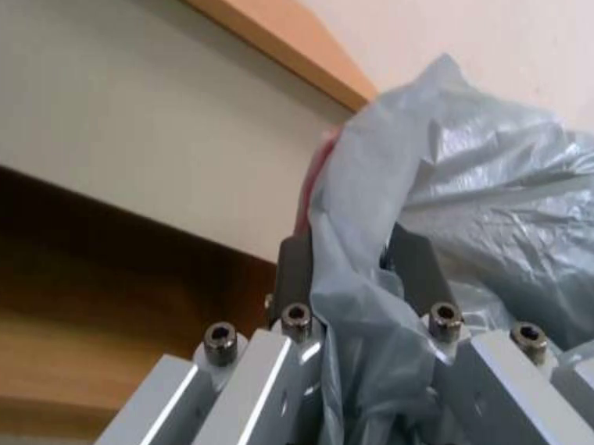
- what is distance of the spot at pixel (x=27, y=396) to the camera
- Roughly 0.411 m from the viewpoint.
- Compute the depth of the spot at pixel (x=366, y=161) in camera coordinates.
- The spot at pixel (x=366, y=161) sits about 0.117 m away.
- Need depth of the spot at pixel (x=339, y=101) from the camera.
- Estimated at 0.321 m.
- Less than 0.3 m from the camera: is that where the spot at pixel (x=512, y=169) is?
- Yes.
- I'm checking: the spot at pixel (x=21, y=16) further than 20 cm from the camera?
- Yes.
